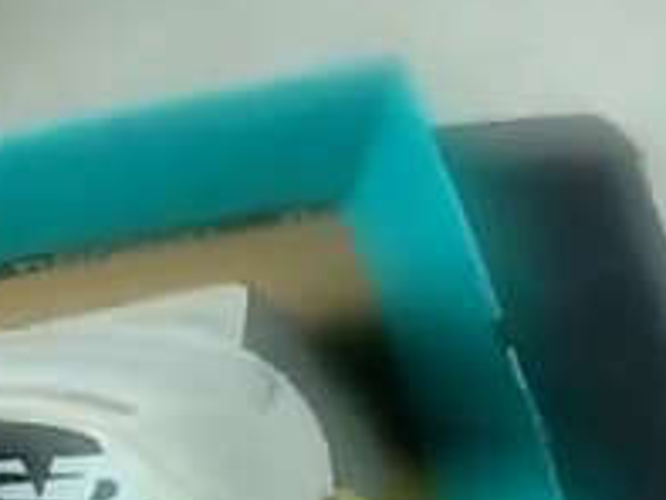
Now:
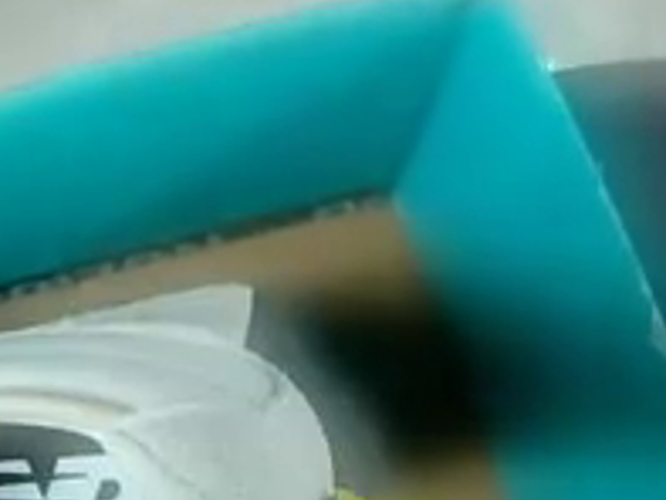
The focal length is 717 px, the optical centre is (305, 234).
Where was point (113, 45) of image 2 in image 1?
[114, 75]
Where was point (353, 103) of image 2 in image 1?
[310, 144]
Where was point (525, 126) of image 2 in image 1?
[415, 164]
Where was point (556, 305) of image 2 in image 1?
[433, 281]
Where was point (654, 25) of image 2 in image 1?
[616, 82]
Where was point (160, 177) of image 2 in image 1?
[179, 186]
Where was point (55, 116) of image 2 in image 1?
[124, 141]
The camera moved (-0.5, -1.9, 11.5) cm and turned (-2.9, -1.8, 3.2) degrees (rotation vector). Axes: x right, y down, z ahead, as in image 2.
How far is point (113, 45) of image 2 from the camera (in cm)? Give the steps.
Same point in image 1: (114, 75)
Lens distortion: too large to triangulate
Depth ~ 122.0 cm
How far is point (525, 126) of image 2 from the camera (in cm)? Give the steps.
Same point in image 1: (415, 164)
Lens distortion: too large to triangulate
Depth ~ 18.5 cm
